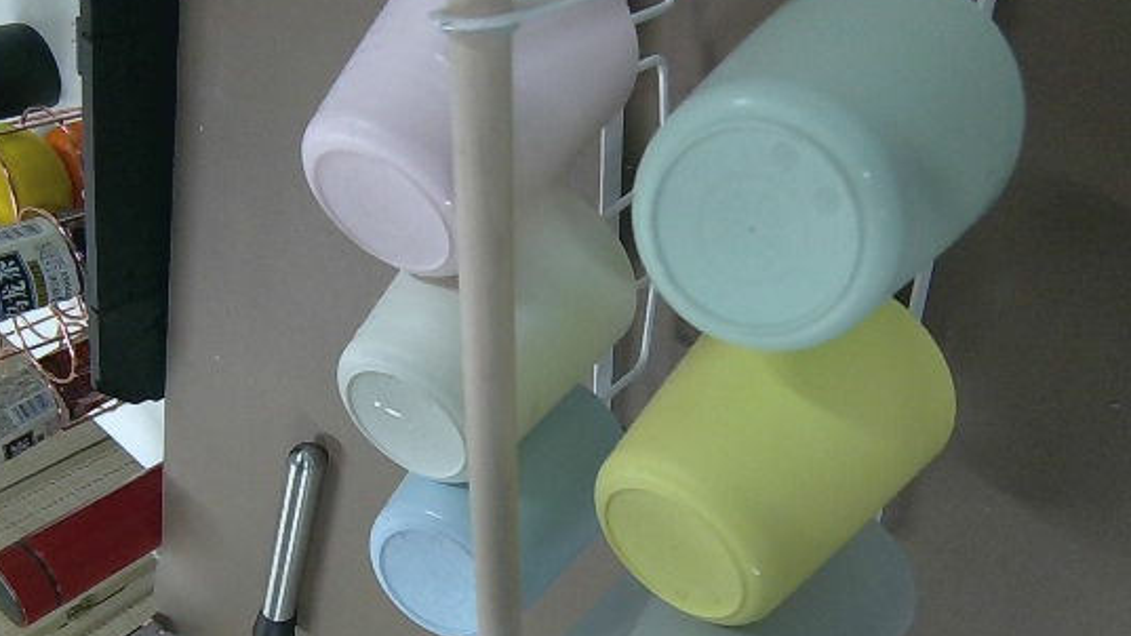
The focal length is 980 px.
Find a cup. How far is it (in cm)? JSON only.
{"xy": [851, 137], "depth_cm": 18.0}
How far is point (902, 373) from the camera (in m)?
0.256
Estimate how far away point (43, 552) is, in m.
0.758
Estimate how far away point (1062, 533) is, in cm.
35.3
